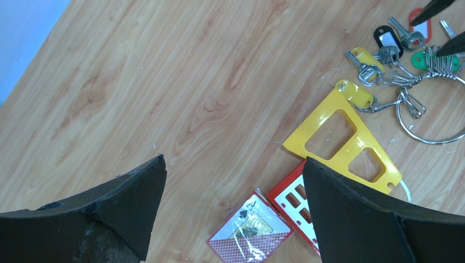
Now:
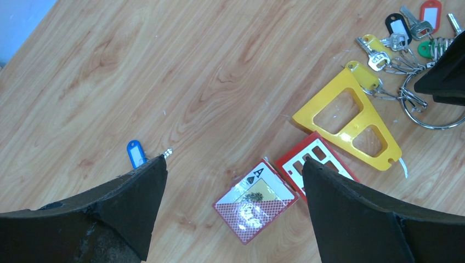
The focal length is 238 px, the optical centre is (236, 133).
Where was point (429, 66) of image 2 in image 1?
[424, 77]
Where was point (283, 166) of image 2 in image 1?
[276, 199]
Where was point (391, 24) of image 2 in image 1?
[380, 37]
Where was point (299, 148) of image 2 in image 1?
[292, 178]
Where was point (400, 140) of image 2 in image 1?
[399, 161]
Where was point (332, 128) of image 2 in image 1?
[326, 152]
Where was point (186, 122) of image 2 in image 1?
[176, 155]
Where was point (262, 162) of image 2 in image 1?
[254, 194]
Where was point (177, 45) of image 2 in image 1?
[163, 76]
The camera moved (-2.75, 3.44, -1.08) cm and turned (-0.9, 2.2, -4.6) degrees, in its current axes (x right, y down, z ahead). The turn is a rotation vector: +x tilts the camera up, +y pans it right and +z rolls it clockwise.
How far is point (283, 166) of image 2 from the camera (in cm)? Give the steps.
Same point in image 1: (276, 199)
Lens distortion: small
Without the rotation = (276, 199) rotated by (0.9, -2.2, 4.6) degrees = (261, 197)
Parallax in y = 197 - 166 = 31 px
Pixels from centre = 197 - 133 = 64 px
Depth = (focal length * move down - pixels from centre * move ahead) / parallax = (238 * 3.44 - 64 * (-1.08)) / 31 = (818.72 - (-69.12)) / 31 = 887.84 / 31 = 28.6 cm
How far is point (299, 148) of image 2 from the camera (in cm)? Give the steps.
Same point in image 1: (292, 178)
Lens distortion: small
Without the rotation = (292, 178) rotated by (0.9, -2.2, 4.6) degrees = (279, 178)
Parallax in y = 178 - 148 = 30 px
Pixels from centre = 178 - 133 = 45 px
Depth = (focal length * move down - pixels from centre * move ahead) / parallax = (238 * 3.44 - 45 * (-1.08)) / 30 = (818.72 - (-48.6)) / 30 = 867.32 / 30 = 28.9 cm
